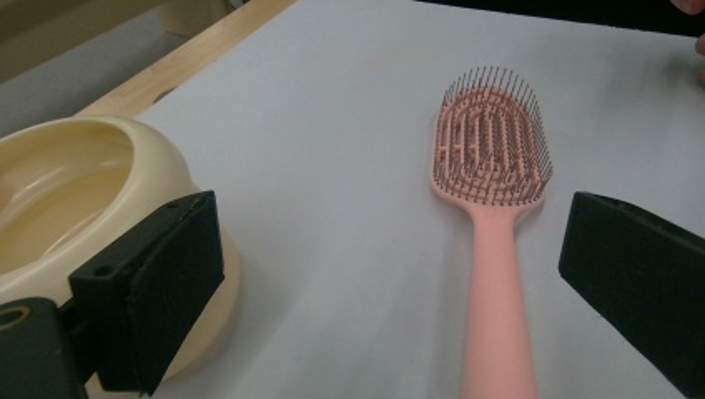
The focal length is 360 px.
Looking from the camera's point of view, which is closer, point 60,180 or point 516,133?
point 60,180

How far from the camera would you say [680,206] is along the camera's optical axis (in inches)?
8.62

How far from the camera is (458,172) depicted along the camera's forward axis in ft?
0.763

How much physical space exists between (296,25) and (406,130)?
0.218 metres

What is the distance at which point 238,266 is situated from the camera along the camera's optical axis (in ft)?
0.657

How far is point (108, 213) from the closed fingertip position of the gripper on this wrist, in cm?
9.4

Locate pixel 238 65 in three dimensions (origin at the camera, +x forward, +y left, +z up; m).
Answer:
(0.367, 0.116, 0.137)

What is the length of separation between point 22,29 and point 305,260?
138.7 centimetres

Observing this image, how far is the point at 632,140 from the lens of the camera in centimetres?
25.6

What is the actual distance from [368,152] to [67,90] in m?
1.949

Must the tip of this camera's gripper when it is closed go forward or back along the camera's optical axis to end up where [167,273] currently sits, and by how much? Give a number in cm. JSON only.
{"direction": "back", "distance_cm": 4.2}

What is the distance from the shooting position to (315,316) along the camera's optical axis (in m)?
0.195

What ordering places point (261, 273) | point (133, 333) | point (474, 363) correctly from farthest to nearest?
point (261, 273)
point (474, 363)
point (133, 333)

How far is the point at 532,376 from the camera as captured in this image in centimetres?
14.6

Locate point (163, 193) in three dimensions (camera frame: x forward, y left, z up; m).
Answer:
(0.136, 0.072, 0.002)

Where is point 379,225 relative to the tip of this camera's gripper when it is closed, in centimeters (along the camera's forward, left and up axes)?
(11.7, -0.7, -1.4)

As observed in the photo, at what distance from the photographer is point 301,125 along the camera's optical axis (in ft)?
0.977

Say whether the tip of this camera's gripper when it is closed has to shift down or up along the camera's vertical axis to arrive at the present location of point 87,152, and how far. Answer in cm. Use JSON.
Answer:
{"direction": "up", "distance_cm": 2.4}

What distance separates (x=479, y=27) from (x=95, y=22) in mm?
1358

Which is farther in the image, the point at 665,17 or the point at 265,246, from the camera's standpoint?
the point at 665,17

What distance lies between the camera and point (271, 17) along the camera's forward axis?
46.2 centimetres

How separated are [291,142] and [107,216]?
17.5 centimetres

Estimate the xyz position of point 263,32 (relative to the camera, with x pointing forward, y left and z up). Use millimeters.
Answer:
(405, 100, 189)

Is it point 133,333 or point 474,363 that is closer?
point 133,333

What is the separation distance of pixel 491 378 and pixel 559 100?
0.782 feet

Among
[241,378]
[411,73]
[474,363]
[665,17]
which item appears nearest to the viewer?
[474,363]

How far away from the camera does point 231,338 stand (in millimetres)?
191
